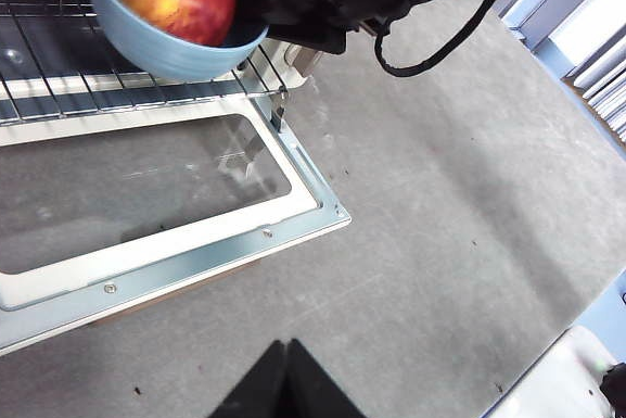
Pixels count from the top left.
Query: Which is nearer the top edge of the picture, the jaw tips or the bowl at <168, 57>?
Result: the bowl at <168, 57>
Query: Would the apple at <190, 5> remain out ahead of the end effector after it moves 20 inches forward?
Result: no
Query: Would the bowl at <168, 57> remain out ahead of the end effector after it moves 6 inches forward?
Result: yes
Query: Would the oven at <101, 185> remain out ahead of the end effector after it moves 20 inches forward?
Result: no
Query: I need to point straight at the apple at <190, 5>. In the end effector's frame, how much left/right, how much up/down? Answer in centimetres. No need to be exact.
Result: left by 6 centimetres, up by 10 centimetres
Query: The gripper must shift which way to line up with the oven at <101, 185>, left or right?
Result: left
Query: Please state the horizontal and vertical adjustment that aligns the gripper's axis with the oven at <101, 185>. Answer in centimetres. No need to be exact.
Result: left by 14 centimetres, down by 3 centimetres
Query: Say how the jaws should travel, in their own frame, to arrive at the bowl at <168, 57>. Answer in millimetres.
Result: left by 76 millimetres, up by 66 millimetres, forward by 226 millimetres
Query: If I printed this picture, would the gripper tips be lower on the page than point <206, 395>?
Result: no
